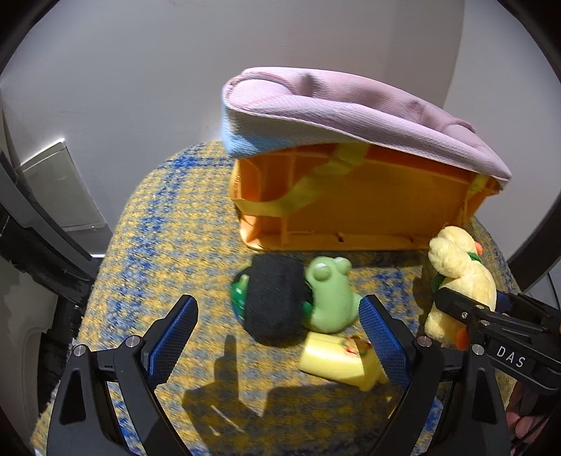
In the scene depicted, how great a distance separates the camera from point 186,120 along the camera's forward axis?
35.7cm

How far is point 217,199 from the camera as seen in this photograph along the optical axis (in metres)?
0.262

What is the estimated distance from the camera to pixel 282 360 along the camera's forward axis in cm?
15.2

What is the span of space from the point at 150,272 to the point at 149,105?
0.348m

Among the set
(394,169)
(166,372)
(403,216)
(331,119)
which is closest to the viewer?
(166,372)

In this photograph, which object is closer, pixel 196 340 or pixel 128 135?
pixel 196 340

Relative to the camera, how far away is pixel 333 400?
0.425ft

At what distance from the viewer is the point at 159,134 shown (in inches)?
14.48

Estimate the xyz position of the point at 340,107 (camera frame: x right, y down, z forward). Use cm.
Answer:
(3.7, -7.6, 10.5)

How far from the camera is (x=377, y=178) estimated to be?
6.10 inches

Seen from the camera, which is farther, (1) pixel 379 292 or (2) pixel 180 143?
(2) pixel 180 143

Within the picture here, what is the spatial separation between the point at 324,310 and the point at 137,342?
0.440 ft

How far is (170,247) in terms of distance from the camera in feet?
0.692

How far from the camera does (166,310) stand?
168 millimetres

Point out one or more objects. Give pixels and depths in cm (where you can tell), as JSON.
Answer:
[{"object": "green rubber frog", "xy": [331, 298], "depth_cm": 16.1}, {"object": "white wall", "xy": [123, 70]}, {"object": "pink cushion", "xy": [351, 112], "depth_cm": 10.5}, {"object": "yellow toy block", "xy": [337, 358], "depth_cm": 12.7}, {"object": "black wheel-like toy", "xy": [274, 298], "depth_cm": 13.5}, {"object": "orange plastic crate", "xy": [351, 207], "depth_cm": 19.1}]

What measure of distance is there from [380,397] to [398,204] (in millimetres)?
177

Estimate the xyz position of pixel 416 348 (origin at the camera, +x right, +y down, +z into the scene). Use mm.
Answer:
(53, 42, 61)

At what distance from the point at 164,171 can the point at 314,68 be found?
0.322m
